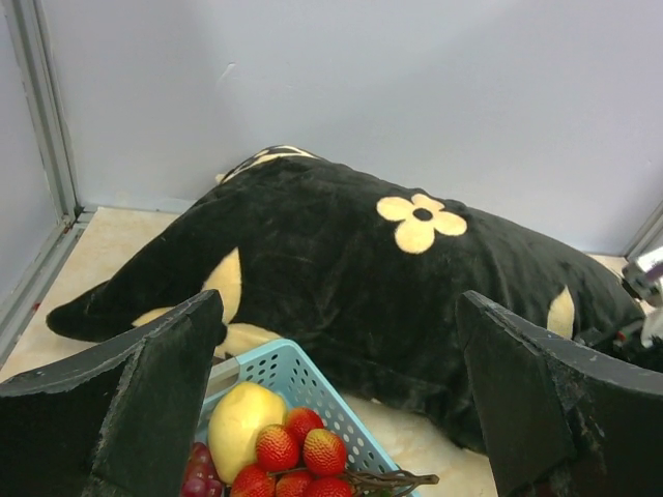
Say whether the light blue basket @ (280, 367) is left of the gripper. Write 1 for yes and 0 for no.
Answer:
1
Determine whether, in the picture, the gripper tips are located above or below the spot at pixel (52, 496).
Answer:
Above.
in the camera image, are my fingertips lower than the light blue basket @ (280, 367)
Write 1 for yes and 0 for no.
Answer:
0.
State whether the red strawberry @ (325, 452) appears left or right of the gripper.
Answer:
Left.
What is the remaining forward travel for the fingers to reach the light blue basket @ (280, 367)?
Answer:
10.6cm.
